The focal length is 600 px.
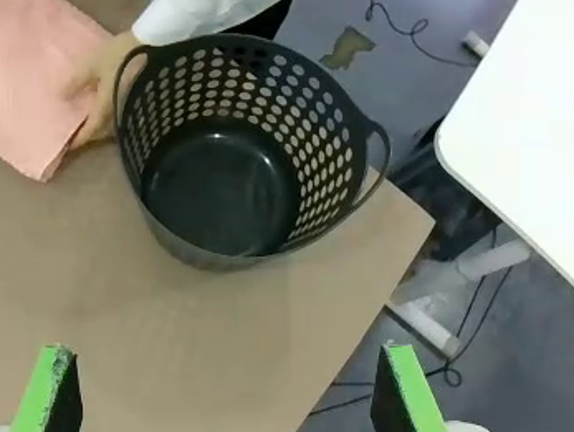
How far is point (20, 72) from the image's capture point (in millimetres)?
701

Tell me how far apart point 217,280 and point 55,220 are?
21.6 centimetres

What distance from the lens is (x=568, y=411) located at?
179.8 cm

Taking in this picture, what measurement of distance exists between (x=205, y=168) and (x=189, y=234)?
9.0 cm

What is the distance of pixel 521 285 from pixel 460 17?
1007mm

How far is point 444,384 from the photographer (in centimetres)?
172.0

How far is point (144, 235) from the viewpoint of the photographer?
72.6 cm

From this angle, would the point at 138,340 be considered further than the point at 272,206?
No

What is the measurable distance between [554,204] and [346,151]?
0.461 metres

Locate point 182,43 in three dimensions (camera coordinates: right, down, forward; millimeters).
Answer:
(-106, -180, 599)

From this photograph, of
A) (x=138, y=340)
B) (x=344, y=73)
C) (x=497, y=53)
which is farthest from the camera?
(x=344, y=73)

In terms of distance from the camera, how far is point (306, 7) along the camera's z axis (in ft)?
6.390

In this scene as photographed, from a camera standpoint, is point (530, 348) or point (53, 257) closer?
point (53, 257)

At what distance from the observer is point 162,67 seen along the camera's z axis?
61.6 cm

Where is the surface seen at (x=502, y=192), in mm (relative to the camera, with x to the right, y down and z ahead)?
(331, -34, 879)

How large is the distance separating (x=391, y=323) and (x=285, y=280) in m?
1.059

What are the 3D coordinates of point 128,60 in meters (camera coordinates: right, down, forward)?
(-0.178, -0.178, 0.647)

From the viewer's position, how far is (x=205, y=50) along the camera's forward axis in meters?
0.621

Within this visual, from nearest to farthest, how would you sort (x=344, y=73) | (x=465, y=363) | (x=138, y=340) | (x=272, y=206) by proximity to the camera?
(x=138, y=340) < (x=272, y=206) < (x=465, y=363) < (x=344, y=73)

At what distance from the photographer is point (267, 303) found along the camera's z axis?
742 millimetres

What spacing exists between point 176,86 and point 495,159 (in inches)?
20.11

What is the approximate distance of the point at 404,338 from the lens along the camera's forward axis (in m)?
1.738
